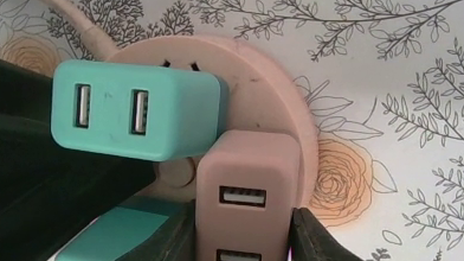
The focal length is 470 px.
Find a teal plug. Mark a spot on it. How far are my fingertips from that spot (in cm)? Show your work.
Where the fingertips would meet: at (244, 216), depth: about 14.9 cm
Teal plug: at (130, 110), depth: about 12.6 cm
Ahead = object depth - fingertip depth = 12.6 - 14.9 = -2.3 cm
Right of the fingertips: about -3.0 cm
Down from the fingertips: about -3.1 cm
Total distance = sqrt(ahead^2 + right^2 + down^2) = sqrt((-2.3)^2 + (-3.0)^2 + (-3.1)^2) = 4.9 cm
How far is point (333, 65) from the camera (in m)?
0.18
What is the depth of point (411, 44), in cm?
17.6
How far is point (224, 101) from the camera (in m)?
0.16
